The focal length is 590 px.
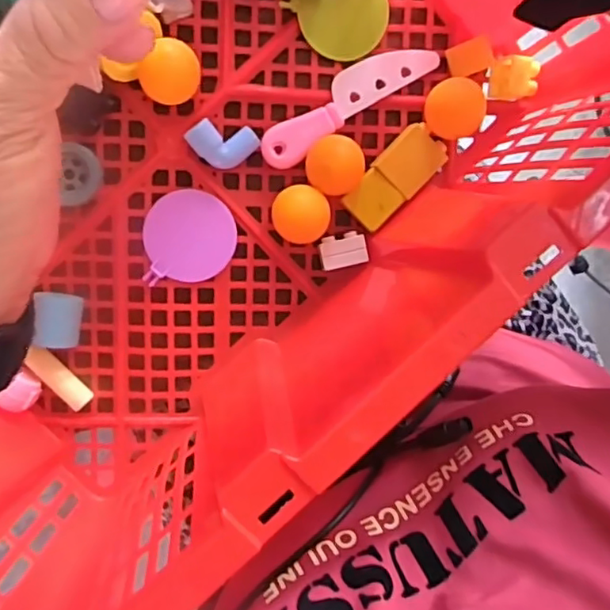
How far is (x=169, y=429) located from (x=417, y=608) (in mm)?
208

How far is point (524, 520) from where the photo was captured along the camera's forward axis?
10.22 inches

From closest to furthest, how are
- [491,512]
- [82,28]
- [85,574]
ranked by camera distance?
[82,28] → [491,512] → [85,574]

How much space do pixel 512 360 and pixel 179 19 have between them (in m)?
0.319

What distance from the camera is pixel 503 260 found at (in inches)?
9.78

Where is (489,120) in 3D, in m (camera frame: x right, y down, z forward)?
(0.124, -0.124, 0.398)

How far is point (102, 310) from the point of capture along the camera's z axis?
39.0 cm

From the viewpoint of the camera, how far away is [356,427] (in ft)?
0.816

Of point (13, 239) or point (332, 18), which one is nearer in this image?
point (13, 239)

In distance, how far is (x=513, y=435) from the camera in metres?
0.289

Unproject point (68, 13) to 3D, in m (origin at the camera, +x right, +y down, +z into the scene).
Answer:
(-0.057, -0.071, 0.143)

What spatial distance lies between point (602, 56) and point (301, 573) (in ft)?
1.096

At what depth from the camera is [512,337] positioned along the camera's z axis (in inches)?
17.74

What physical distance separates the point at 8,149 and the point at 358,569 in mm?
232

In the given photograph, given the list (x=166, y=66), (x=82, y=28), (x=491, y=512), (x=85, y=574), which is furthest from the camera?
(x=166, y=66)

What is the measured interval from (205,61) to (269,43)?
4.3cm

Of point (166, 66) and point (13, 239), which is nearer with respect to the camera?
point (13, 239)

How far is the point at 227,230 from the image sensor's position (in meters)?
0.383

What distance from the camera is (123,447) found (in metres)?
0.396

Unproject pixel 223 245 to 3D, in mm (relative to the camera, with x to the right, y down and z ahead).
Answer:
(-53, -38, 384)

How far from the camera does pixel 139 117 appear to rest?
1.230 feet

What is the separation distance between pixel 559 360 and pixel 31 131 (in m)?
0.409
